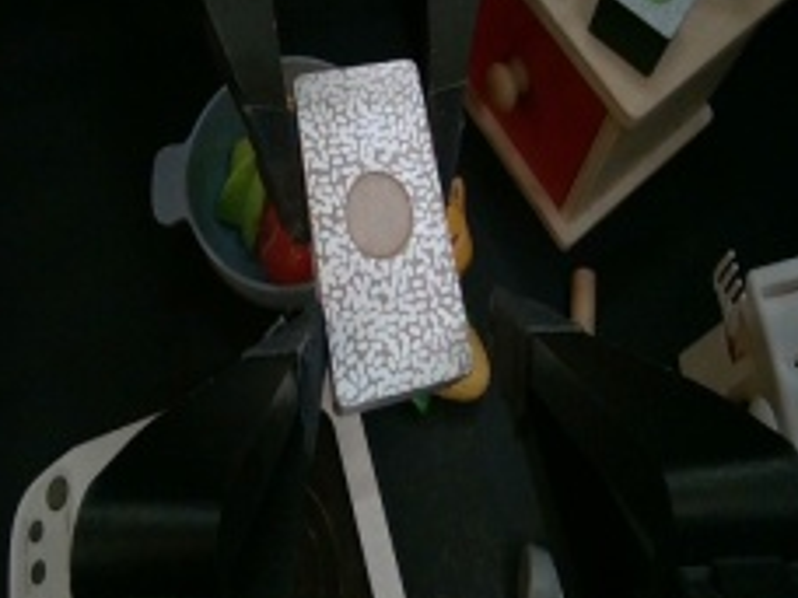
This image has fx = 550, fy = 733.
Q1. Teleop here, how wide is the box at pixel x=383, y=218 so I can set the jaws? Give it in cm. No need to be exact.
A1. ~4 centimetres

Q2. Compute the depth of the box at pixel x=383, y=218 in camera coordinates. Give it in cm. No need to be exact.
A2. ~15 centimetres

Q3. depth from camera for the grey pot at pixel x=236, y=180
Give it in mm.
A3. ~326 millimetres

